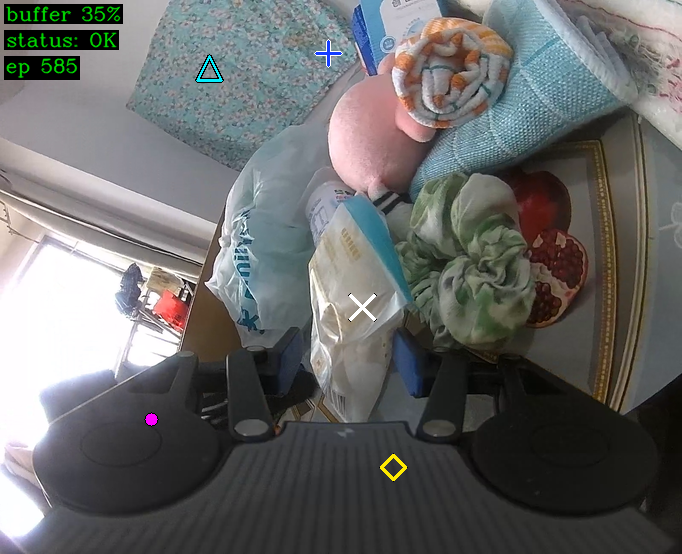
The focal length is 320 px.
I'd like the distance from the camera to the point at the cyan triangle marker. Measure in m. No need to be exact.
1.7m
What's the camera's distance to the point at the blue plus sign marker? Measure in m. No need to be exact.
1.6m
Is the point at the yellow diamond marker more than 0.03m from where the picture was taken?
yes
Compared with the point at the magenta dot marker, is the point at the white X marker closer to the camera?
no
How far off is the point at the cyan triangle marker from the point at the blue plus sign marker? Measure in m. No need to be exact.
0.8m
